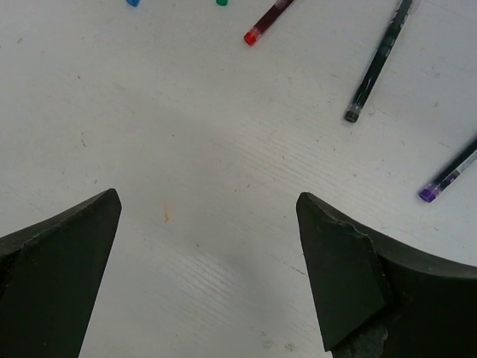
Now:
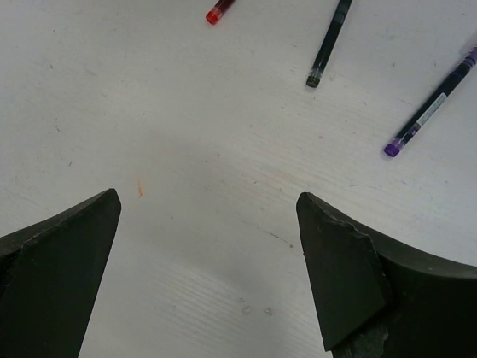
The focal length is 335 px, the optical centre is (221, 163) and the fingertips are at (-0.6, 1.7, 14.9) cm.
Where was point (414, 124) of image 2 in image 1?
[453, 171]
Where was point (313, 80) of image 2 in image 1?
[352, 116]
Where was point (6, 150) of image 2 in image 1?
[30, 162]
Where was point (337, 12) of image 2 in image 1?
[382, 44]
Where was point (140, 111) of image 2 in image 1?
[170, 132]
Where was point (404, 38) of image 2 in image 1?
[450, 76]
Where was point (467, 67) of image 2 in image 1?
out of view
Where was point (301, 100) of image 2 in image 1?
[337, 134]
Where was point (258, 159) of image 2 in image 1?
[289, 193]
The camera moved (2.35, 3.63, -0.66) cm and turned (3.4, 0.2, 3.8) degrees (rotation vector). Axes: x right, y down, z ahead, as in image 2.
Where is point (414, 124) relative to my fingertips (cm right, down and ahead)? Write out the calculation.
Same point in image 1: (453, 171)
Lens distortion: small
With the camera's turn undone = (453, 171) rotated by (-3.4, -0.2, -3.8) degrees = (452, 176)
Shift in y = 176 - 124 = 52 px
Pixels from centre = 176 - 163 = 13 px
Depth = (focal length * move down - pixels from centre * move ahead) / shift = (335 * 3.63 - 13 * (-0.66)) / 52 = (1216.05 - (-8.58)) / 52 = 1224.63 / 52 = 23.6 cm
Right of the camera ~ 13.8 cm
Down from the camera ~ -2.8 cm
Offset = (right, down, depth) - fingertips = (13.8, -2.8, 23.6) - (-0.6, 1.7, 14.9) = (14.4, -4.5, 8.7) cm
Would the fingertips close on that exact spot? no
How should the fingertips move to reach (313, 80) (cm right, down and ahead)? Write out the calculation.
Same point in image 1: (352, 116)
Lens distortion: small
With the camera's turn undone = (352, 116) rotated by (-3.4, -0.2, -3.8) degrees = (347, 128)
Shift in y = 128 - 80 = 48 px
Pixels from centre = 128 - 163 = -35 px
Depth = (focal length * move down - pixels from centre * move ahead) / shift = (335 * 3.63 - (-35) * (-0.66)) / 48 = (1216.05 - 23.1) / 48 = 1192.95 / 48 = 24.9 cm
Right of the camera = (x - centre x) * depth / focal length = (313 - 221) * 24.9 / 335 = 6.8 cm
Down from the camera = (y - centre y) * depth / focal length = (80 - 163) * 24.9 / 335 = -6.2 cm
Offset = (right, down, depth) - fingertips = (6.8, -6.2, 24.9) - (-0.6, 1.7, 14.9) = (7.4, -7.9, 10.0) cm
Would the fingertips close on that exact spot? no
